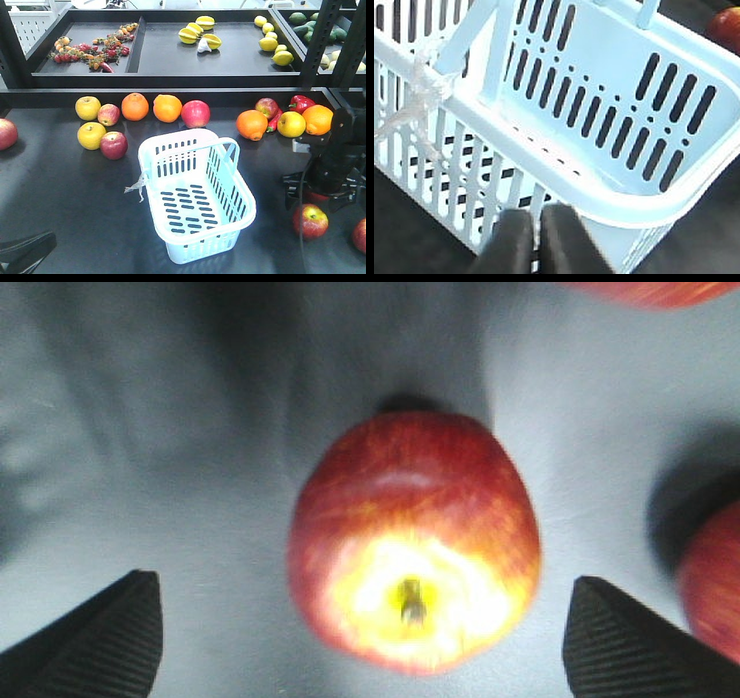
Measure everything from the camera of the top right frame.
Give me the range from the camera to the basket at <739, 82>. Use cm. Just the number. 44.3
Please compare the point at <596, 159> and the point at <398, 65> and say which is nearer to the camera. point at <398, 65>
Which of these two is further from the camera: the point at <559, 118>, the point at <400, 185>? point at <559, 118>
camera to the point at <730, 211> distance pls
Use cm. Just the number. 55.8
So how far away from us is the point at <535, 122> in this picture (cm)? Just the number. 57.2
